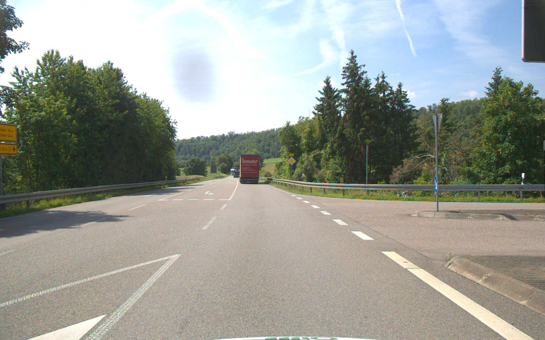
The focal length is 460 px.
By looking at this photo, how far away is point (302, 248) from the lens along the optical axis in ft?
29.3

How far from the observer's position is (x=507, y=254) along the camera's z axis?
759 centimetres

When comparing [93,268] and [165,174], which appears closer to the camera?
[93,268]

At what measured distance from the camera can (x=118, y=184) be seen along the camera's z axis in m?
40.0

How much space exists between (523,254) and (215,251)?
527cm

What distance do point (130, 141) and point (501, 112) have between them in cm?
3089

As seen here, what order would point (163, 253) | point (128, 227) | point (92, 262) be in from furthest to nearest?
1. point (128, 227)
2. point (163, 253)
3. point (92, 262)

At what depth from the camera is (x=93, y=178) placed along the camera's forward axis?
114ft

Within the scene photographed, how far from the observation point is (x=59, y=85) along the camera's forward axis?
112 ft

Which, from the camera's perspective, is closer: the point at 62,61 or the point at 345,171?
the point at 62,61

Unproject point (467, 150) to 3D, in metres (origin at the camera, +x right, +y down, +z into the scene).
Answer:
(14.68, -1.26, 35.37)

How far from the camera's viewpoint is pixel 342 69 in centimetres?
4368

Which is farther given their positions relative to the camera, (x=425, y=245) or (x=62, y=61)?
(x=62, y=61)

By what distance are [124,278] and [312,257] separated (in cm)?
320

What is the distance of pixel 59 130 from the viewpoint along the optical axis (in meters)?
28.2

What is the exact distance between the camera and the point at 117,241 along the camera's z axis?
9595 mm

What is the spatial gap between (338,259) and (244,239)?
108 inches

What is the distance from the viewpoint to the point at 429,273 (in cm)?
681

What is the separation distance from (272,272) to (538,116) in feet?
95.8

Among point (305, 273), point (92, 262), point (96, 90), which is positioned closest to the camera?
point (305, 273)

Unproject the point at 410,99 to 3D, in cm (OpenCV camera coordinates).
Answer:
(1451, -701, 4981)

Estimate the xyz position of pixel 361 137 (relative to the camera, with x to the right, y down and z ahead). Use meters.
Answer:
(7.53, -2.56, 40.87)

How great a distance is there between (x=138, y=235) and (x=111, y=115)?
26.7 metres
